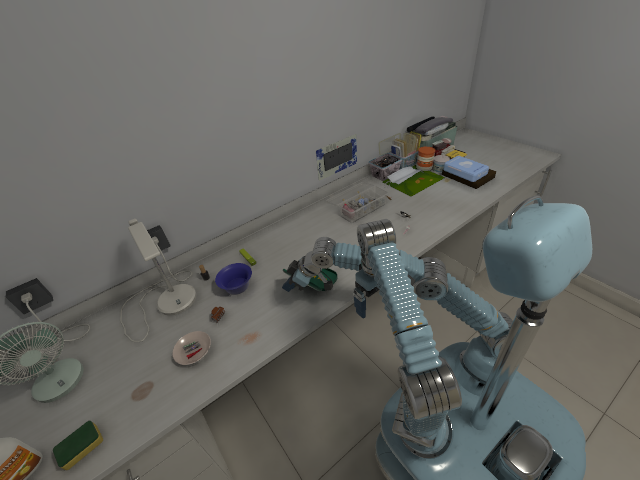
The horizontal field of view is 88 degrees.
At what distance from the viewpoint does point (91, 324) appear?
47.16 inches

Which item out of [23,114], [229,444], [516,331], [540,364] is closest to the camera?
[516,331]

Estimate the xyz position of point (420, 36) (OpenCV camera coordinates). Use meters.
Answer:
(0.479, -0.969, 1.590)

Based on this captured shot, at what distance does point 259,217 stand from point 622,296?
6.650 feet

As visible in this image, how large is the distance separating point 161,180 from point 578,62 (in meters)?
1.91

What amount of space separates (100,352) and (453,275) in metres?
1.92

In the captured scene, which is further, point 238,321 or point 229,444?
point 229,444

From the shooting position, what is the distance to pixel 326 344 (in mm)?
1896

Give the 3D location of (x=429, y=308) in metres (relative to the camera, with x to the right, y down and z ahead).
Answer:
(0.661, 0.414, 2.016)

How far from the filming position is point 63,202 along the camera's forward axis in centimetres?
102.6

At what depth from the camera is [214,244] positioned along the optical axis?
4.655 ft

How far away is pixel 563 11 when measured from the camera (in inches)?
59.87

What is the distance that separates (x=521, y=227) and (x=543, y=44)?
5.232ft

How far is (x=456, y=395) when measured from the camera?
0.60m

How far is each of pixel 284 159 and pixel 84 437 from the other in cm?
113.5

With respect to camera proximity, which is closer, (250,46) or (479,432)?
(479,432)

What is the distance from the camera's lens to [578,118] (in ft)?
5.44

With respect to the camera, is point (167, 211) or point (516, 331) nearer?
point (516, 331)

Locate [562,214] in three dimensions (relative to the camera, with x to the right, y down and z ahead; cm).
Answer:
(42.0, -4.4, 57.8)

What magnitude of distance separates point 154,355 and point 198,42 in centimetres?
100.1

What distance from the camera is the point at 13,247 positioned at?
3.289 ft

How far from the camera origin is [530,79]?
1.75m

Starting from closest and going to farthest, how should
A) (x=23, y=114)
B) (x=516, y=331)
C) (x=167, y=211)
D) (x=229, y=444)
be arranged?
(x=516, y=331), (x=23, y=114), (x=167, y=211), (x=229, y=444)
